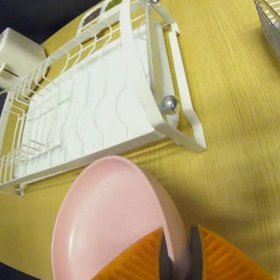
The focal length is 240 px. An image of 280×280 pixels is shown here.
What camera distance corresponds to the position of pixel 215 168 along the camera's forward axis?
0.227 metres

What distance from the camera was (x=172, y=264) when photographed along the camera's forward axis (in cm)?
9.9

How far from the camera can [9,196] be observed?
0.484 meters

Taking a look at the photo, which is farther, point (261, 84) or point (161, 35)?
point (161, 35)

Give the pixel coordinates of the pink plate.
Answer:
[103, 220]

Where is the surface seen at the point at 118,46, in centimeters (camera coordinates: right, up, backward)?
(-4.3, 18.9, -39.0)

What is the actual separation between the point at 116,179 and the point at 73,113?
22.4 centimetres

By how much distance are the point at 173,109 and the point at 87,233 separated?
0.171 m

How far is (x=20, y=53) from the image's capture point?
50.0 cm

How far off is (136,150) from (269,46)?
0.727 feet

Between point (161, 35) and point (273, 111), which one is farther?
point (161, 35)

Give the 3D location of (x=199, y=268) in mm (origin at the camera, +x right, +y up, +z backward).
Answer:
(24, -68, -91)

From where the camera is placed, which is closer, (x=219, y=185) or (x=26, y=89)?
(x=219, y=185)

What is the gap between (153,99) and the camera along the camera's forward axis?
16.7cm

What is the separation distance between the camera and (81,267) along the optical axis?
21.4 centimetres

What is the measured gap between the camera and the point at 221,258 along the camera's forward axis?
0.097 metres

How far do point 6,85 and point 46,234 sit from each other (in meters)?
0.423

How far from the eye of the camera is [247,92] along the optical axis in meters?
0.233
